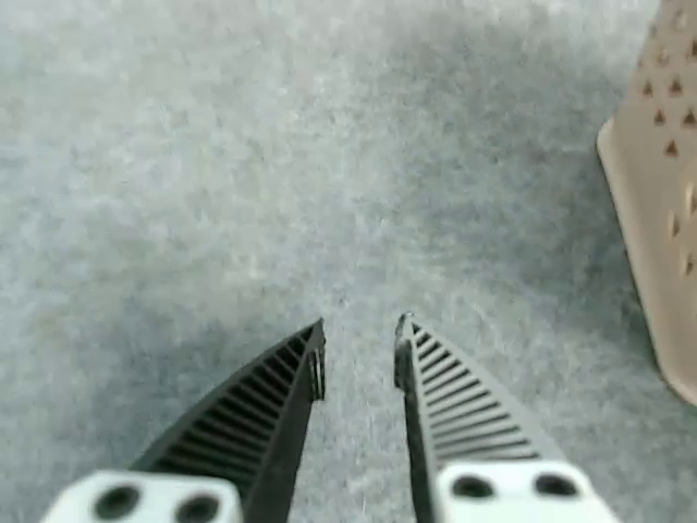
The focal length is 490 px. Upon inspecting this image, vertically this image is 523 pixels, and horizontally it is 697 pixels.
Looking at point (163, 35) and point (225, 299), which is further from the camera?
point (163, 35)

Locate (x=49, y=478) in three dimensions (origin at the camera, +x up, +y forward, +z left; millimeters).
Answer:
(-88, 199, 120)

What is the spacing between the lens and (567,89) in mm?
255

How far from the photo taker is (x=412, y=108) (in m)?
0.265

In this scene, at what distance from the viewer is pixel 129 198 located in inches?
10.47

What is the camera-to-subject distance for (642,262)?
196mm

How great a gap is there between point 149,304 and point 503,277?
16.1 centimetres

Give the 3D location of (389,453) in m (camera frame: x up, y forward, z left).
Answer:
(-0.071, 0.182, -0.016)

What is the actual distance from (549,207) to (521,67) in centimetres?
9.3

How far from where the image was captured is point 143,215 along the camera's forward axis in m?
0.259

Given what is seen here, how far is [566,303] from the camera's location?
0.654 ft

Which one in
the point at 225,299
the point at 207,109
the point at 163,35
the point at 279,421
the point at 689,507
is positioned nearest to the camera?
the point at 279,421

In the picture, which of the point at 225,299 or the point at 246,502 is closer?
the point at 246,502

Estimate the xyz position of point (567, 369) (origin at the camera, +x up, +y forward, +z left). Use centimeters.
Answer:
(-4.1, 18.7, -8.4)

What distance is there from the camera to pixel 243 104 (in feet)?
0.943

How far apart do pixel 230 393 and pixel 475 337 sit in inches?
4.87

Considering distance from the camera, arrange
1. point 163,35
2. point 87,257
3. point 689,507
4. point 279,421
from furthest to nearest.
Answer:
point 163,35, point 87,257, point 689,507, point 279,421

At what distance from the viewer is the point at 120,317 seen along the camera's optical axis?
231 mm

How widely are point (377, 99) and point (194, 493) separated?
0.780 ft

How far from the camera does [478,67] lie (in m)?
0.273

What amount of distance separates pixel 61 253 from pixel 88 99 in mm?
113

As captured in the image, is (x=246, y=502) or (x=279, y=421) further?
(x=279, y=421)

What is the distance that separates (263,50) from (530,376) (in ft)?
0.804
